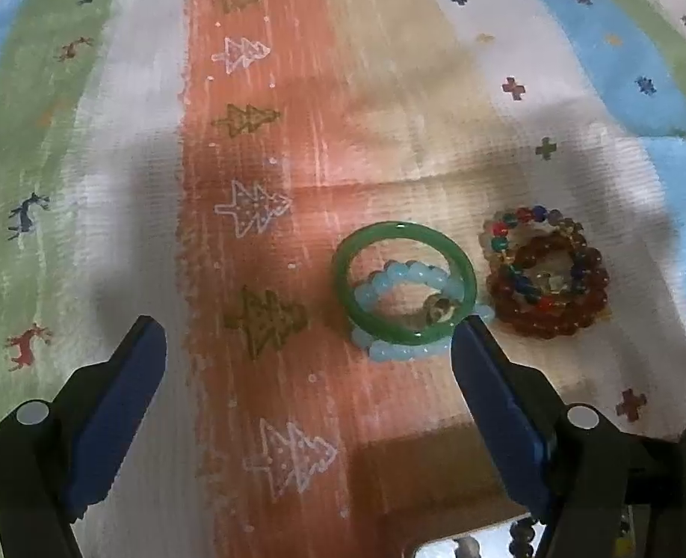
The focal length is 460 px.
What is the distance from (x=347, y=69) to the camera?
0.295 m

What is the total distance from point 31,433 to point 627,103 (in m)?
0.405

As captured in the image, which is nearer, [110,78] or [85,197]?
[85,197]

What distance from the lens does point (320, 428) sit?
0.209 m

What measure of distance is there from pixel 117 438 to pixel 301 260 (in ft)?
0.552

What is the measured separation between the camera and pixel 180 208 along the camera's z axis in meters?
0.244

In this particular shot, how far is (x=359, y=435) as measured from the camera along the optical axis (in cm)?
21.0

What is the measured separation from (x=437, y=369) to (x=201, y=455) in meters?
0.122

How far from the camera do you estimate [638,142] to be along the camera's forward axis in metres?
0.271

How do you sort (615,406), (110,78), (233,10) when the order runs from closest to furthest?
(615,406)
(110,78)
(233,10)

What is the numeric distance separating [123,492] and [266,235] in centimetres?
15.5

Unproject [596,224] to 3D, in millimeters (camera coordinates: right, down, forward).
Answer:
(164, -29, 263)

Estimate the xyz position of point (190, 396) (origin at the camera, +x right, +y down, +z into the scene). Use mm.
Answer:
(-72, 58, 208)

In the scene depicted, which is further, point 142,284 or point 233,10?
point 233,10

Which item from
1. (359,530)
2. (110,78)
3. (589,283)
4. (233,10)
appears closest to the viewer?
(359,530)

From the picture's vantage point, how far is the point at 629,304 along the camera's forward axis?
0.798 feet

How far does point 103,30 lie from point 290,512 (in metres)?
0.367

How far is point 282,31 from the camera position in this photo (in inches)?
12.00

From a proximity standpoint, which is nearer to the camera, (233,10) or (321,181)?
(321,181)

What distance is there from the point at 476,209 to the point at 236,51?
0.200m

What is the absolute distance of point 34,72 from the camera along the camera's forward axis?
0.918 feet

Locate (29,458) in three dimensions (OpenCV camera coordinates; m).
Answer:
(-0.050, 0.032, 0.059)

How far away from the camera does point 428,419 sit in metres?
0.217
